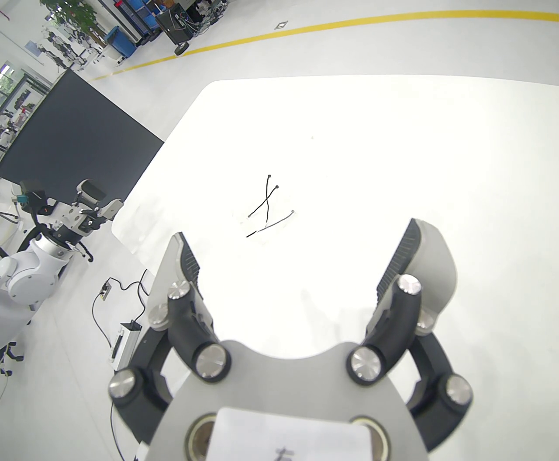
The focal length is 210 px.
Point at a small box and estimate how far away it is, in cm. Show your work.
Pixel: (124, 334)
Edge pixels: (115, 371), (134, 321)
Apparent size = √((134 - 115)² + (371 - 321)²) = 53 px
Actual size ≈ 33.6 cm
Distance from the camera = focal length · actual size / apparent size = 210 · 33.6 / 53 = 133.1 cm
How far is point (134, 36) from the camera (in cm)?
379.7
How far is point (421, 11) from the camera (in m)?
1.39
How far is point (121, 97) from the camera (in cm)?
345.1
